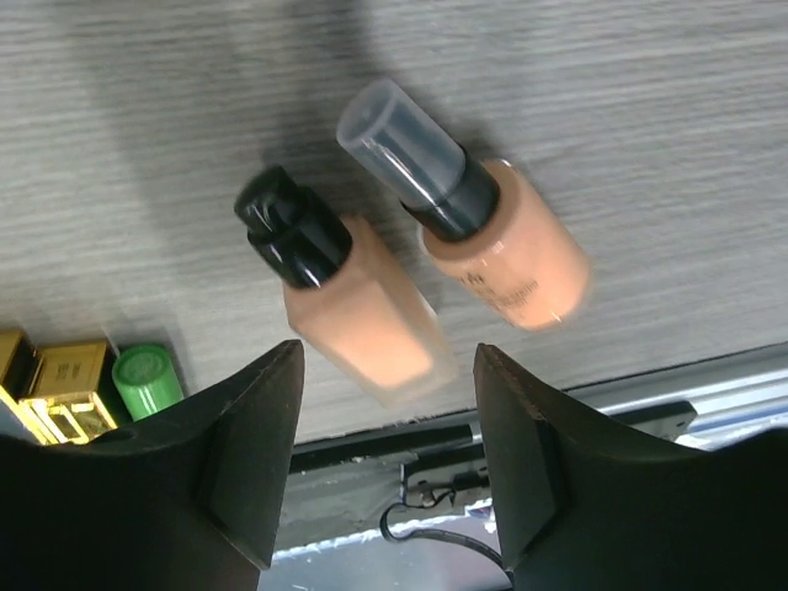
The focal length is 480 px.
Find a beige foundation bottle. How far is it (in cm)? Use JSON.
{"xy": [494, 237], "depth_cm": 13.1}
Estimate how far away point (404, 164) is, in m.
0.12
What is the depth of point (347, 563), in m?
0.39
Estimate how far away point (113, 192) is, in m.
0.13
